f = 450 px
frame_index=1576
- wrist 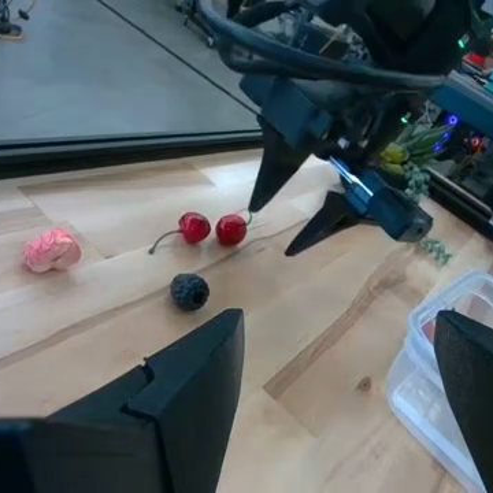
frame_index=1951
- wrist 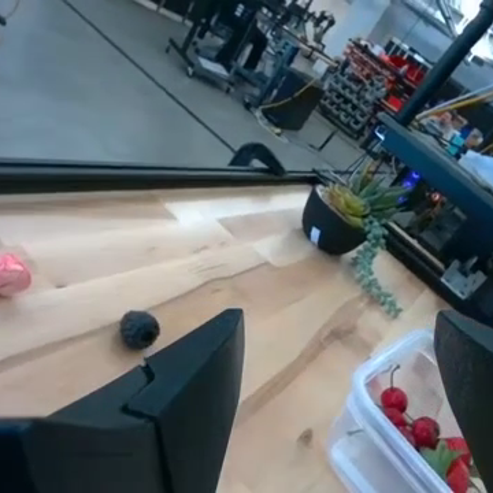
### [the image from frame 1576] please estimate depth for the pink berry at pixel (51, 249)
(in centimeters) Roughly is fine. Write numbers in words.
Twenty-five centimetres.

